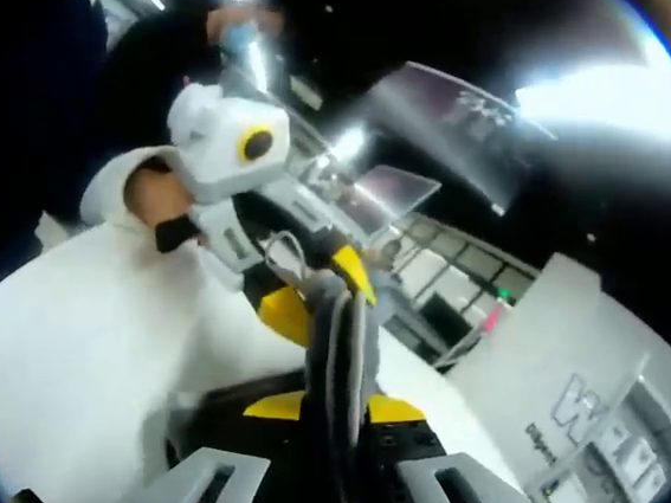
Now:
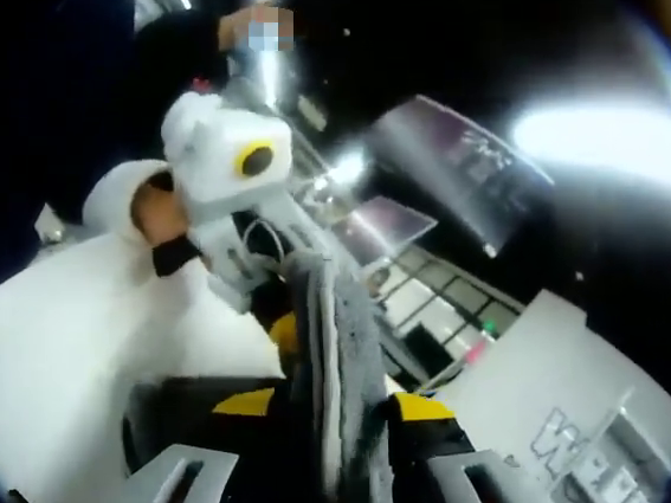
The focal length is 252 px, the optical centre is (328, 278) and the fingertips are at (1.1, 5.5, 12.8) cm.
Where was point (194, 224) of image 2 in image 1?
[197, 203]
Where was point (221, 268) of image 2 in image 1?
[218, 246]
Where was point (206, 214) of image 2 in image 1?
[210, 195]
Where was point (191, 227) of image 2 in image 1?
[193, 207]
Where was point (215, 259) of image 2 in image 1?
[213, 238]
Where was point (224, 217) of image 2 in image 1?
[227, 197]
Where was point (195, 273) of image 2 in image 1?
[199, 252]
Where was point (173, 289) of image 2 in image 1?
[180, 268]
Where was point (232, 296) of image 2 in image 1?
[226, 274]
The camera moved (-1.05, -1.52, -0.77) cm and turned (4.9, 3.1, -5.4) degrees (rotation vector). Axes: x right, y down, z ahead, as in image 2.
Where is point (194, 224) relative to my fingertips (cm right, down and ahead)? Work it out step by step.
Match in image 1: (197, 203)
Lens distortion: too large to triangulate
Depth by eye ≈ 14.1 cm
Right of the camera ≈ -8.6 cm
Down from the camera ≈ -3.5 cm
Offset = (right, down, depth) - fingertips = (-8.6, -3.5, 14.1) - (1.1, 5.5, 12.8) = (-9.7, -9.0, 1.3) cm
Is that point where the fingertips would close? no
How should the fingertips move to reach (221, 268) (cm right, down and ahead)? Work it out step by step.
Match in image 1: (218, 246)
Lens distortion: too large to triangulate
Depth by eye ≈ 14.2 cm
Right of the camera ≈ -6.5 cm
Down from the camera ≈ -0.6 cm
Offset = (right, down, depth) - fingertips = (-6.5, -0.6, 14.2) - (1.1, 5.5, 12.8) = (-7.6, -6.1, 1.4) cm
Is that point where the fingertips would close? no
